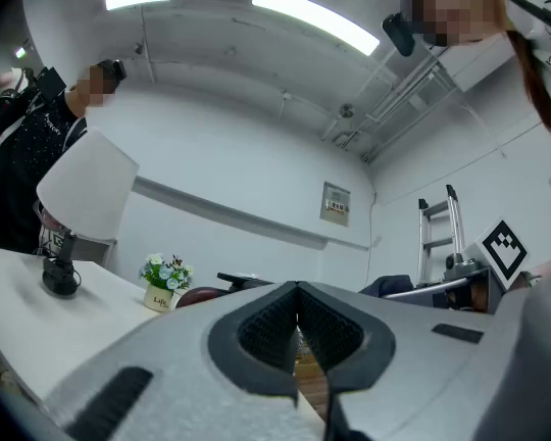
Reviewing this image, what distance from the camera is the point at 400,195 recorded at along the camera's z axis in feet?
5.562

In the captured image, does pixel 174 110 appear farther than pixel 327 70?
Yes

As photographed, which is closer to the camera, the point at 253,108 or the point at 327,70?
the point at 327,70

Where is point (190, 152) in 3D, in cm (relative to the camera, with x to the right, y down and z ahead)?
(-106.1, -80.5, 168.6)

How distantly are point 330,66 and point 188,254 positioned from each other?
280.5 centimetres

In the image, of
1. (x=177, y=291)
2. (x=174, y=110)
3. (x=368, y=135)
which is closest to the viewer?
(x=177, y=291)

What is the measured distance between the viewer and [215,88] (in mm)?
1884

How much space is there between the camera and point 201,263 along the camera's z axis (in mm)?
1576

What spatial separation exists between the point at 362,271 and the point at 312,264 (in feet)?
2.588

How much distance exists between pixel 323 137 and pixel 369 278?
227.3 centimetres

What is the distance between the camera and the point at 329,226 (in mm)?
1944

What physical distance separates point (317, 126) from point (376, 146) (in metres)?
1.101

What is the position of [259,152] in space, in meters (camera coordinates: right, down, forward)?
(-0.222, -0.891, 1.920)

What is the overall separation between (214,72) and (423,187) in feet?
10.764

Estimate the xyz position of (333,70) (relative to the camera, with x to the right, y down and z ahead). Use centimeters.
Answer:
(68.7, -191.6, 136.3)

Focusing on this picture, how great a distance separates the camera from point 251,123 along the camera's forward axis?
6.560 feet

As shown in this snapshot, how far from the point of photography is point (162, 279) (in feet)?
1.398

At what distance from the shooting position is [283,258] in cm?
180.5

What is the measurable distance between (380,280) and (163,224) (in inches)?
77.14

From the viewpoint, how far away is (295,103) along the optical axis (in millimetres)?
1900

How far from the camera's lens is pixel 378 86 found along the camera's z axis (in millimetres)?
1312

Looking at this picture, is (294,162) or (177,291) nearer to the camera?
(177,291)

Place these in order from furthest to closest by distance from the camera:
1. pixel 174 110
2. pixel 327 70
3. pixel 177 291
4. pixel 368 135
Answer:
pixel 368 135
pixel 174 110
pixel 327 70
pixel 177 291
